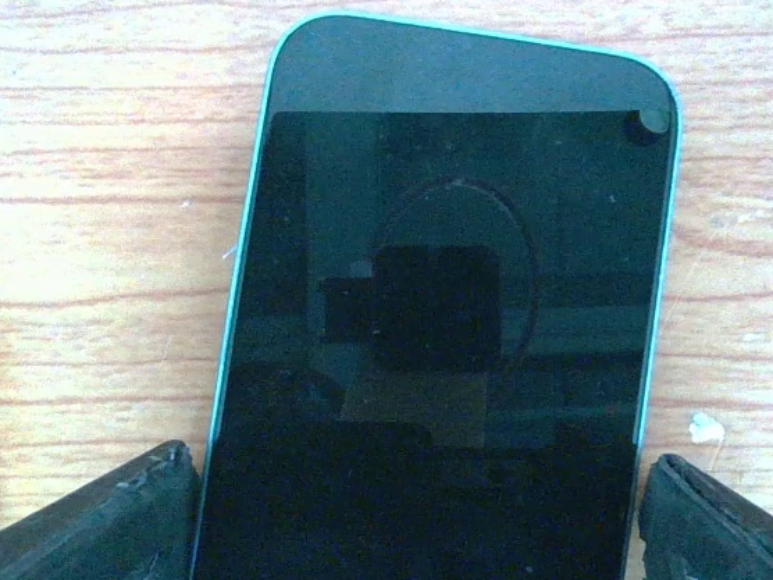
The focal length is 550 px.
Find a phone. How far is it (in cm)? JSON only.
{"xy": [437, 362], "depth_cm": 9.2}
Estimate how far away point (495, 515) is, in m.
0.09
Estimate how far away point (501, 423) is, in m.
0.09
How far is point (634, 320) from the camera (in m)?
0.09
